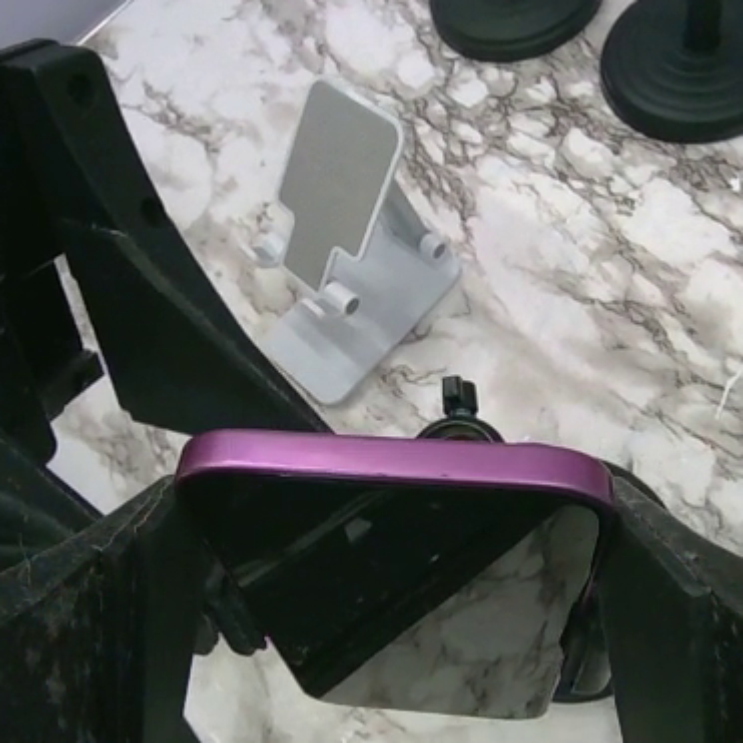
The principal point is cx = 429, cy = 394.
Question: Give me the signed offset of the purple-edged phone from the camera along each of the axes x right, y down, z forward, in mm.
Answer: (-3, 31, 137)

